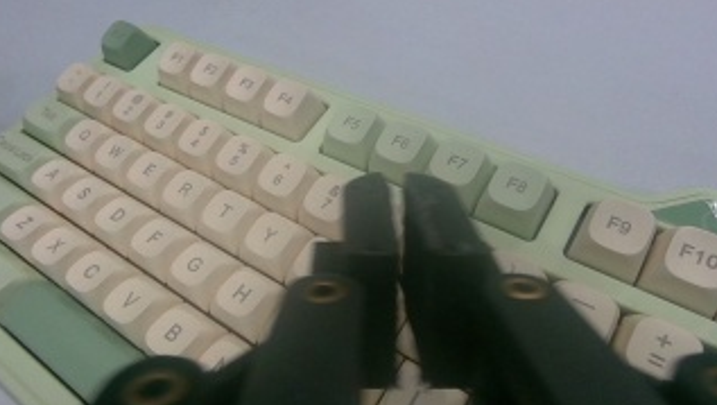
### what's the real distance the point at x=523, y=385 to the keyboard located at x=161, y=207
The vector from the point at x=523, y=385 to the keyboard located at x=161, y=207 has a length of 13.7 cm.

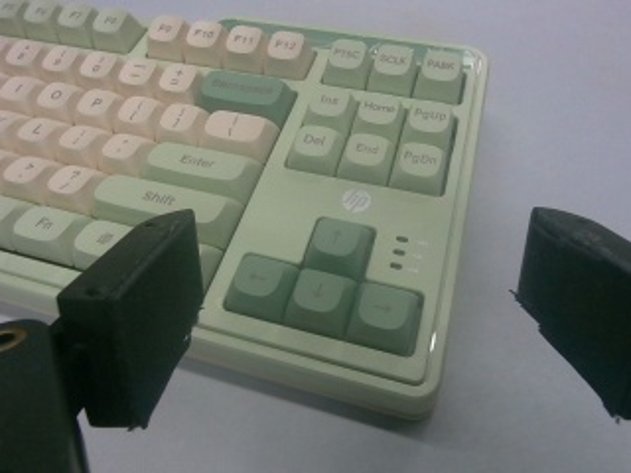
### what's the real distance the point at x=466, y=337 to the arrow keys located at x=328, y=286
The vector from the point at x=466, y=337 to the arrow keys located at x=328, y=286 has a length of 5.5 cm.

